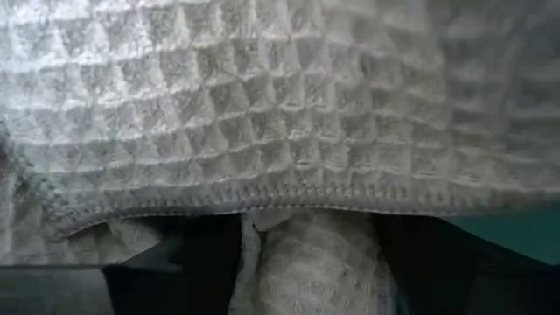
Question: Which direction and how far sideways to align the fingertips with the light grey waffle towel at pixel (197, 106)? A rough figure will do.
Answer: 3 cm left

